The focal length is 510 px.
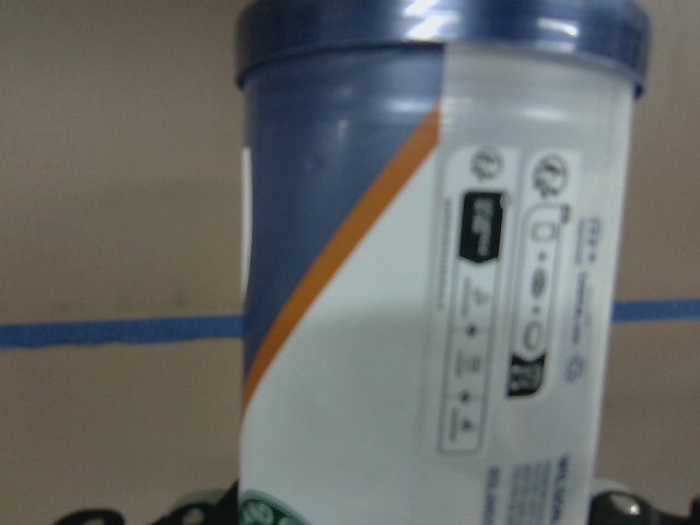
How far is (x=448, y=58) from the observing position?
7.2 cm

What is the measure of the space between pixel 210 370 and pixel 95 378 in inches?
1.64

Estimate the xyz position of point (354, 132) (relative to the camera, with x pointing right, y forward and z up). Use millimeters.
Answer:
(1, 74, 19)

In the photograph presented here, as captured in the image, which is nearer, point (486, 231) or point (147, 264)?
point (486, 231)

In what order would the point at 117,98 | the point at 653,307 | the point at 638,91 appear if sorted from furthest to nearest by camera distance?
the point at 653,307, the point at 117,98, the point at 638,91

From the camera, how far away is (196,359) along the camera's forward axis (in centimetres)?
19.6

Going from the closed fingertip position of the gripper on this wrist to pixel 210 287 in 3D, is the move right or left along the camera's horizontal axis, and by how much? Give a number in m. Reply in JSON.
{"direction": "left", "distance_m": 0.066}

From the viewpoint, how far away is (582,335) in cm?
9.7

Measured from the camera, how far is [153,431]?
19.7cm

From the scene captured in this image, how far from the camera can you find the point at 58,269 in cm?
18.1

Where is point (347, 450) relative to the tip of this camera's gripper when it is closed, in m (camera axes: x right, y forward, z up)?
(-0.013, -0.077, 0.027)

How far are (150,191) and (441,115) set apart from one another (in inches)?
5.55

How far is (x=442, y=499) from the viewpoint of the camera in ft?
0.276

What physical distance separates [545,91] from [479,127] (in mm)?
14

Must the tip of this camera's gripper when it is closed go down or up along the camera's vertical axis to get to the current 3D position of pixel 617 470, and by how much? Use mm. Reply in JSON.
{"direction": "down", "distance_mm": 44}

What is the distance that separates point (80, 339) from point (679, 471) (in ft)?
0.943

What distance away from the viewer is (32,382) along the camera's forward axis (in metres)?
0.185

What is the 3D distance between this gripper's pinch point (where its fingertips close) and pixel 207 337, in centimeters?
8.2

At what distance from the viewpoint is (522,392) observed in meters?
0.086

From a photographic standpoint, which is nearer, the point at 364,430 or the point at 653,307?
the point at 364,430

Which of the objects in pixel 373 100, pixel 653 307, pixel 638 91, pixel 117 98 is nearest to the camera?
pixel 373 100

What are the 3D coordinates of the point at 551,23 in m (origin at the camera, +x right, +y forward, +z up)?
(0.030, 0.077, 0.036)

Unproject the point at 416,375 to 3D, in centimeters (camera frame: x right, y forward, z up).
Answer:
(1.0, 8.0, -1.8)

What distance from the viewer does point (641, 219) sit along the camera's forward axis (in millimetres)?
232

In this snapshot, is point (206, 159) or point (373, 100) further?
point (206, 159)

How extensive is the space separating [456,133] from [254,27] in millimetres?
37

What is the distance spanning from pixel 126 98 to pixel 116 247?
5.3 centimetres
